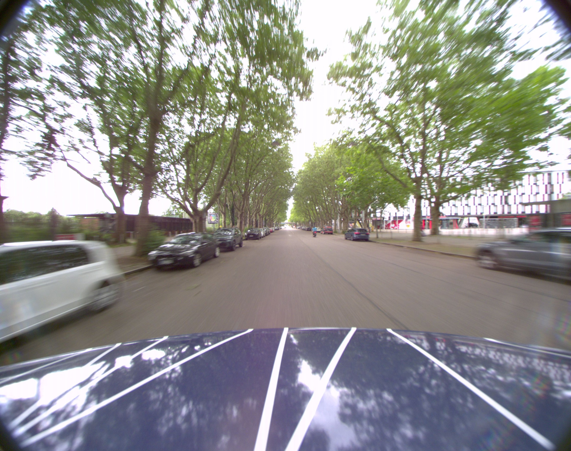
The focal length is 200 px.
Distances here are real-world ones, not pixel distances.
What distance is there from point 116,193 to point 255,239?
16075 mm

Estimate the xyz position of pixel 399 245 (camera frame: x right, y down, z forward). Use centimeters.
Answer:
(959, 148, 1699)

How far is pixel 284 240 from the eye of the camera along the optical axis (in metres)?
24.4

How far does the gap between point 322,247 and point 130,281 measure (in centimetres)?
1171

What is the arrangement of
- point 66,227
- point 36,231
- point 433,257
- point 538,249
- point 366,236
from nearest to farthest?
point 538,249 < point 433,257 < point 36,231 < point 66,227 < point 366,236

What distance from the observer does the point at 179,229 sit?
137ft

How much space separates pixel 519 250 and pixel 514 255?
21cm

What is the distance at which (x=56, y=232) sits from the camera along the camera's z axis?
12.4 meters

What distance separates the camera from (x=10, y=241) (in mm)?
10209

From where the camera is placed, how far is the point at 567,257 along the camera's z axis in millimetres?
5195

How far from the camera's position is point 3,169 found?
9893 mm

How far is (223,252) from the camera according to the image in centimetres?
1403

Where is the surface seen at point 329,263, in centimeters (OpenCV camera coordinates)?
(188, 157, 881)

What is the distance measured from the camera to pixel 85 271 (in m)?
3.77

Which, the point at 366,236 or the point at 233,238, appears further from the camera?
the point at 366,236

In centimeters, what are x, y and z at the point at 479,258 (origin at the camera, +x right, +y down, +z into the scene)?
(726, 117, 757)

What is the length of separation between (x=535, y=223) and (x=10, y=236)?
37.6 metres

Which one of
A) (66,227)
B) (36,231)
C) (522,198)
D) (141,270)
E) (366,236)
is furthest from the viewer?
(522,198)

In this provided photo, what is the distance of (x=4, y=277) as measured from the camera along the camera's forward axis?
3.61 m

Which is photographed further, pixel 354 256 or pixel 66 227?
pixel 66 227

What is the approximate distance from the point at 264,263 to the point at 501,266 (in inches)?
341

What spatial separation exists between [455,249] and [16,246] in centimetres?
2655

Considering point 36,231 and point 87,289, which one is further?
point 36,231
